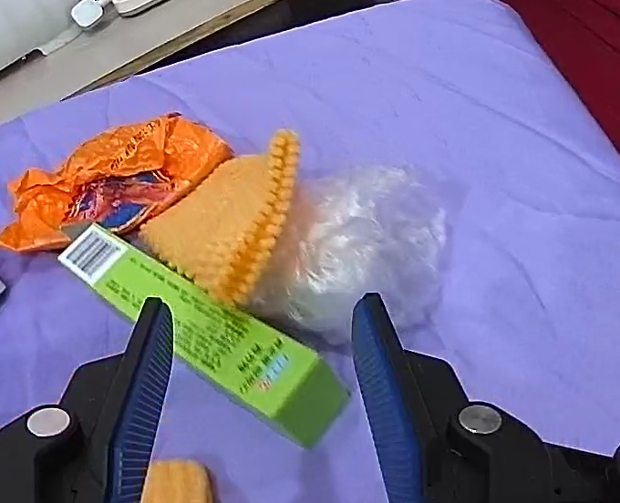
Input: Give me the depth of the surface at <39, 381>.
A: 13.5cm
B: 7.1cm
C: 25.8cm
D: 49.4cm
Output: C: 25.8cm
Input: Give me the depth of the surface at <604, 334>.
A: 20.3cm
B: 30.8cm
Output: A: 20.3cm
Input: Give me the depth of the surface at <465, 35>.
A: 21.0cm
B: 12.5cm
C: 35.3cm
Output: C: 35.3cm
